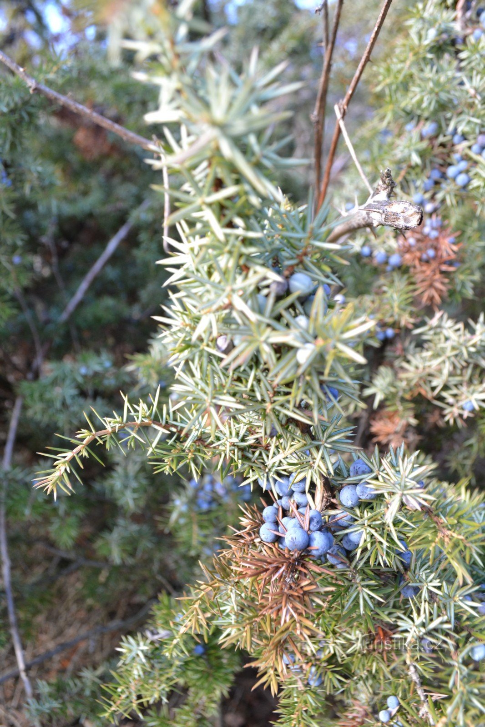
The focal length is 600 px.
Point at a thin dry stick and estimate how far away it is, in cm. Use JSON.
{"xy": [98, 265], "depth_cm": 47.6}
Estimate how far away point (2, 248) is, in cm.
37.2
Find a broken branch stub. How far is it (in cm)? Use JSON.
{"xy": [381, 211], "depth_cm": 22.8}
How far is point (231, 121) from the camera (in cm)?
15.7
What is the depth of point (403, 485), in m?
0.198
